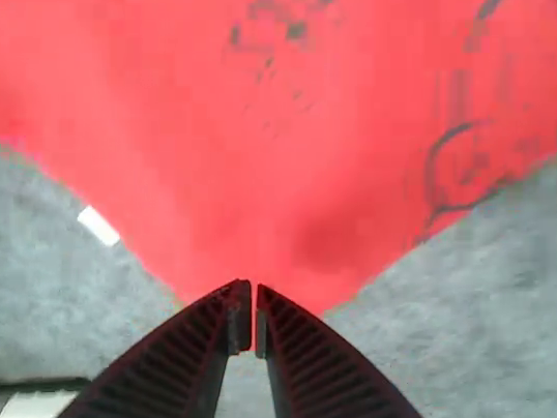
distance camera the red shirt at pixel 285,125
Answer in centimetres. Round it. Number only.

15

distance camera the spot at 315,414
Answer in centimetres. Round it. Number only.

8

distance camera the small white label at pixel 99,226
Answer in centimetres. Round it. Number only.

19

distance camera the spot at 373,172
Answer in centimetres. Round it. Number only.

16

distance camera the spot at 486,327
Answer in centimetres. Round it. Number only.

19

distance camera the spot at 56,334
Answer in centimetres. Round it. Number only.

23

